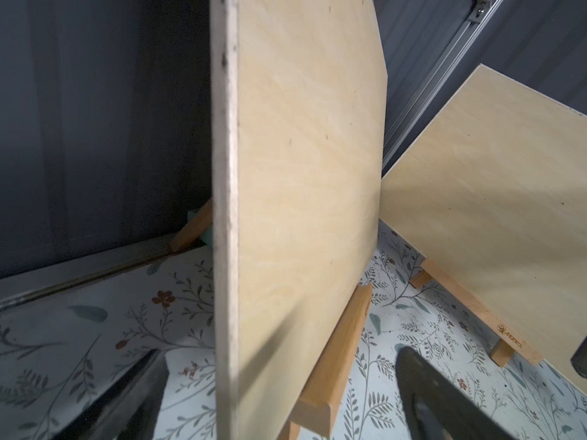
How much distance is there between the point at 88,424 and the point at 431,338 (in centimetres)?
43.0

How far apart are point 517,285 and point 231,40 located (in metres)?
0.506

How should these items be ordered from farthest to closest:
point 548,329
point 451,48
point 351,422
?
point 451,48, point 548,329, point 351,422

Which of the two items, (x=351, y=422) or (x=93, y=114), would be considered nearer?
(x=93, y=114)

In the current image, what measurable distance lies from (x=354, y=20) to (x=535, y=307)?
45.4 cm

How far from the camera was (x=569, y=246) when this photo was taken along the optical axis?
1.259 ft

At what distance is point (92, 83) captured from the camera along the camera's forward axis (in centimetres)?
15.9

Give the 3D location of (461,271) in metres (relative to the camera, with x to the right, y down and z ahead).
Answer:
(0.273, 0.079, 0.425)

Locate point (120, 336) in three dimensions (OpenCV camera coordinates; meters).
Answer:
(-0.141, 0.089, 0.193)

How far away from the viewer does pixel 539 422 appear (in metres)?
0.367

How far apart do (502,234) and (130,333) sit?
0.512m

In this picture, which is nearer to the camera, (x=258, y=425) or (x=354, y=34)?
(x=258, y=425)

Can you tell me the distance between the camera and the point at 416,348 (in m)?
0.353

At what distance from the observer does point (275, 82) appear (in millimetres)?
88

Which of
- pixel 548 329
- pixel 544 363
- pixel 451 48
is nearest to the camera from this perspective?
pixel 548 329

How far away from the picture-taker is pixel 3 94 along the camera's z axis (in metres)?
0.133

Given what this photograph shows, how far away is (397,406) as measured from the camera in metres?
0.275

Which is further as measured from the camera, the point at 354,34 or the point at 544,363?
the point at 544,363

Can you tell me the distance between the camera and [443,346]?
0.386 m

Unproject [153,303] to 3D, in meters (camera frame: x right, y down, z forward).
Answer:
(-0.131, 0.073, 0.224)

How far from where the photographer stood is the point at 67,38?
0.138 meters

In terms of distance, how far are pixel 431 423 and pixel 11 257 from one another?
0.299 m

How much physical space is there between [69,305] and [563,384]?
74.7 cm
